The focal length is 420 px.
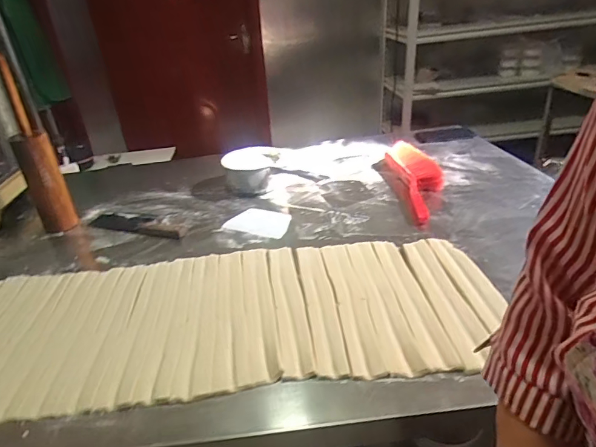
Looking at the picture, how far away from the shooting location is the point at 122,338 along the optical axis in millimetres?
660

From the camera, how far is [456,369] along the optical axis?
0.567m

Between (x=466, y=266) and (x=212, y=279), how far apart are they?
18.09 inches

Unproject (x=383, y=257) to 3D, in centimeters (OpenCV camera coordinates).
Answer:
(16.0, 6.5, 81.6)

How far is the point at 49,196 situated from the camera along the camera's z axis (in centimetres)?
97.2

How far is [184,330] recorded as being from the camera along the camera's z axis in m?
0.671

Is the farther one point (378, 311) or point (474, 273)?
point (474, 273)

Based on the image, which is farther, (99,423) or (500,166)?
(500,166)

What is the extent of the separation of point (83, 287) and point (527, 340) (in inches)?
29.26

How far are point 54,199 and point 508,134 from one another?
7.949 ft

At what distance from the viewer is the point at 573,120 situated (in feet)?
7.861

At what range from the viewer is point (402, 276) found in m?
0.757

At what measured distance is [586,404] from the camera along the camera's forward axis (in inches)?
9.66

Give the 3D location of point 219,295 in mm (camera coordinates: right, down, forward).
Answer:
(-144, 131, 752)

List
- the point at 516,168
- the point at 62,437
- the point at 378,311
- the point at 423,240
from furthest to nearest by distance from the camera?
the point at 516,168 → the point at 423,240 → the point at 378,311 → the point at 62,437

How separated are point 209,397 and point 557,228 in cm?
43.9

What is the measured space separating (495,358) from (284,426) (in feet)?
0.868

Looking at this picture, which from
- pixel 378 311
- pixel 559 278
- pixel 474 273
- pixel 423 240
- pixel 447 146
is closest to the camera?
pixel 559 278

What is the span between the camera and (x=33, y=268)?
900 millimetres

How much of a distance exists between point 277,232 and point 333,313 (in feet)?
0.973

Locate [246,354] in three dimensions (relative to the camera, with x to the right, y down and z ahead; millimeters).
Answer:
(-77, 196, 618)

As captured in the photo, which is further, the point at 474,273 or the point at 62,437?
the point at 474,273

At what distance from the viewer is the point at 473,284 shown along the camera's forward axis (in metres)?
0.727
